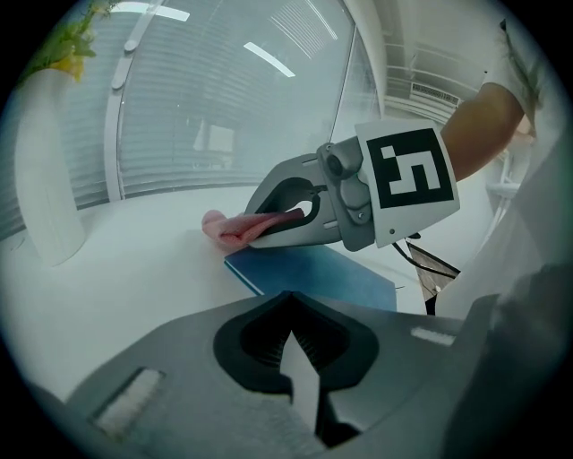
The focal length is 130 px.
So which is further, the spot at (378, 220) or the spot at (383, 271)?
The spot at (383, 271).
So which is further, the spot at (315, 308) or the spot at (383, 258)?
The spot at (383, 258).
So which is further, the spot at (331, 273) or the spot at (382, 156)?
The spot at (331, 273).
From this vantage point, how far off is the spot at (309, 259)? Say it as you would aloud.
Nineteen centimetres.
